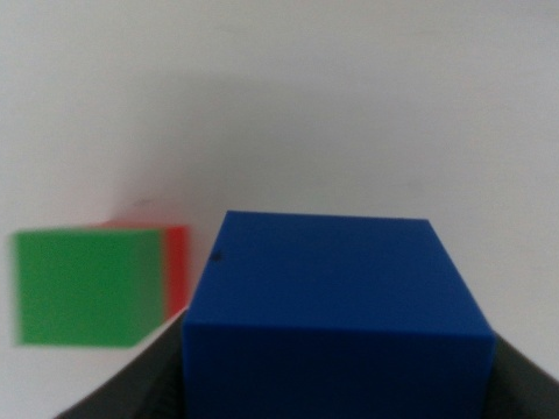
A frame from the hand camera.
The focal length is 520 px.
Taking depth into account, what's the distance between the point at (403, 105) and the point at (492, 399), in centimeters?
Approximately 24.7 centimetres

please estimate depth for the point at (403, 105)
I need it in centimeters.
Approximately 31.5 centimetres

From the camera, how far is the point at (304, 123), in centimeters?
Approximately 31.8 centimetres

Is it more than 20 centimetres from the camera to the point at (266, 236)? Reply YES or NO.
NO

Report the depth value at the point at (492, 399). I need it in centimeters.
Approximately 9.1 centimetres

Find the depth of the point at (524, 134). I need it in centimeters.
Approximately 31.1 centimetres

